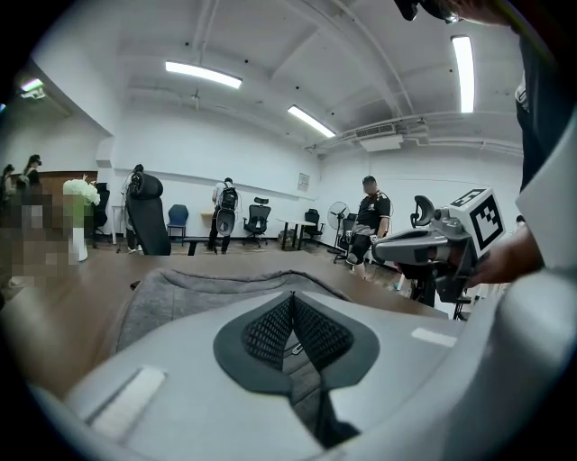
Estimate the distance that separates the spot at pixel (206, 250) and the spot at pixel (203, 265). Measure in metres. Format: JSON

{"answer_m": 2.206}

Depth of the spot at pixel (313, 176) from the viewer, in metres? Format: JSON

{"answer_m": 4.286}

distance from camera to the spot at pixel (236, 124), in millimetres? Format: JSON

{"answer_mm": 2562}

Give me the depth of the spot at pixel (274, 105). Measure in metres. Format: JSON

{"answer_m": 2.286}

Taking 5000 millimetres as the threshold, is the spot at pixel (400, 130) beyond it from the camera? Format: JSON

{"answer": false}

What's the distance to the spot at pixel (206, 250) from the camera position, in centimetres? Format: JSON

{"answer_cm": 225.5}

